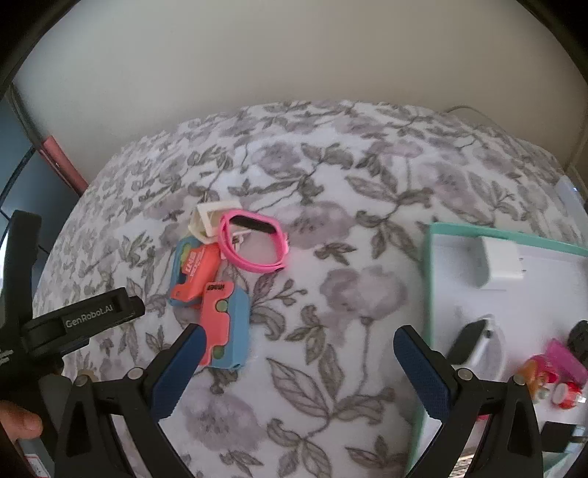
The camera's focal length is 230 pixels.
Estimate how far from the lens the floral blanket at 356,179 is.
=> about 0.223 m
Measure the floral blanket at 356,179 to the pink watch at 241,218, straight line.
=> about 0.126 m
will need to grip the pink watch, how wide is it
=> about 0.059 m
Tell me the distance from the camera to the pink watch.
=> about 0.182 m
